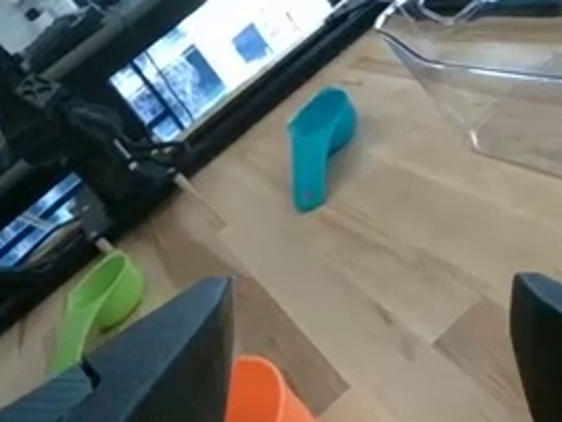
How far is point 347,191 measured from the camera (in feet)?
1.726

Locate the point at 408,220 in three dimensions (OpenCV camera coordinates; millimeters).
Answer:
(85, 6, 443)

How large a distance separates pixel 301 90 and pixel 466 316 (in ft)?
1.566

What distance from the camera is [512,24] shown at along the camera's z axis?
1.873 feet

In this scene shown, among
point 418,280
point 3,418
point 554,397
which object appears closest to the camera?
point 3,418

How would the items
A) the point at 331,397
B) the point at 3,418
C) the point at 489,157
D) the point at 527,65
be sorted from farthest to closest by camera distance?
the point at 527,65 > the point at 489,157 > the point at 331,397 > the point at 3,418

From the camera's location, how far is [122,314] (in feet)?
1.937

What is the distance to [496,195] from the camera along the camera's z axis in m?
0.406

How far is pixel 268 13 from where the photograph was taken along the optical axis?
10.291 ft

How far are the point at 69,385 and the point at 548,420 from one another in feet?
0.206

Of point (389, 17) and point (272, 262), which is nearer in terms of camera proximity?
point (389, 17)

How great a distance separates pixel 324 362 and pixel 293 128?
26.9 cm

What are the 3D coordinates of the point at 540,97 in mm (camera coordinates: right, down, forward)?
(136, -60, 345)

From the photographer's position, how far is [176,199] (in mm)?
744

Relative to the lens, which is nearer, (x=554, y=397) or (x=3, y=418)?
(x=3, y=418)

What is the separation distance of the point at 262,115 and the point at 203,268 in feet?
0.890

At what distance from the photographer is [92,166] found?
2.436ft

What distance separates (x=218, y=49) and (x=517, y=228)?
2899 millimetres

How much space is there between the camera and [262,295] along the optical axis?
48.2 centimetres

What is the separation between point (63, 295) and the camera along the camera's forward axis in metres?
0.723

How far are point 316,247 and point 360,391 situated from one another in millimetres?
153

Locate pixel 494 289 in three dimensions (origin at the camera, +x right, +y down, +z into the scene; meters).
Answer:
(0.111, 0.041, 0.348)

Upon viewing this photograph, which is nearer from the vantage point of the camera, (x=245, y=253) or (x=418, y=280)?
(x=418, y=280)
